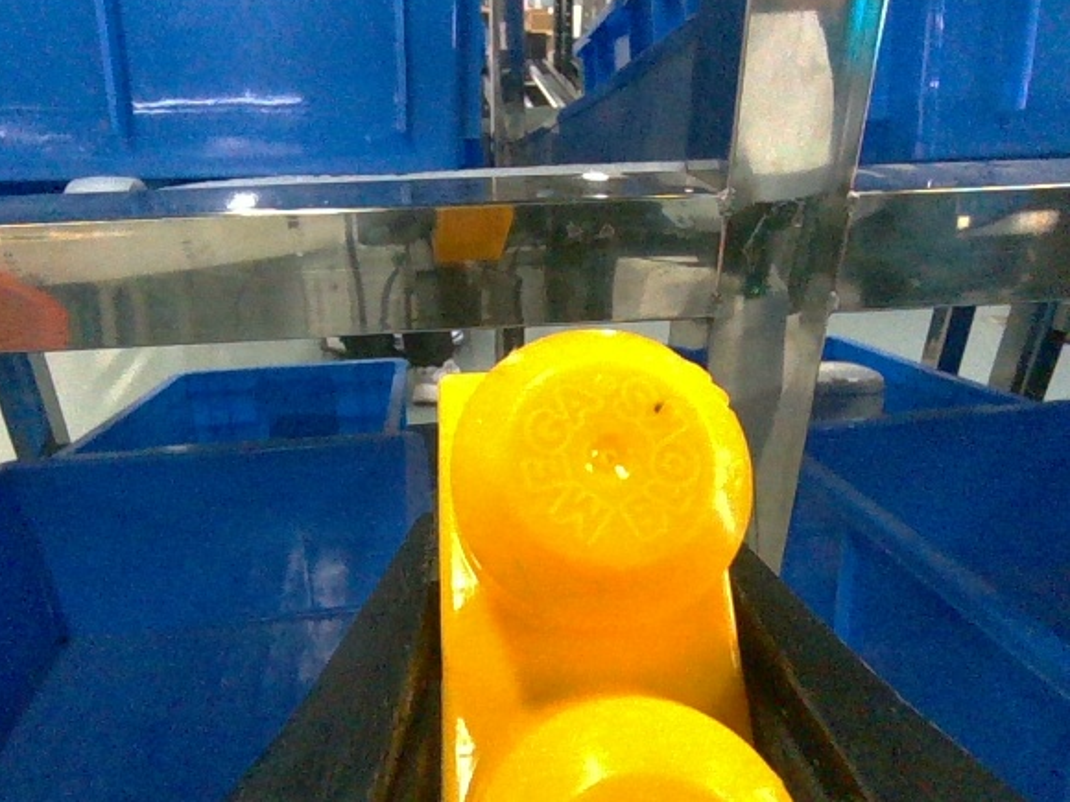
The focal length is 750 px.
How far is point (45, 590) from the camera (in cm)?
64.2
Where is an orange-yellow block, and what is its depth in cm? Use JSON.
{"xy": [600, 563], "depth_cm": 6.4}
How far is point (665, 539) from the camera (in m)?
0.065
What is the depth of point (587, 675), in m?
0.069
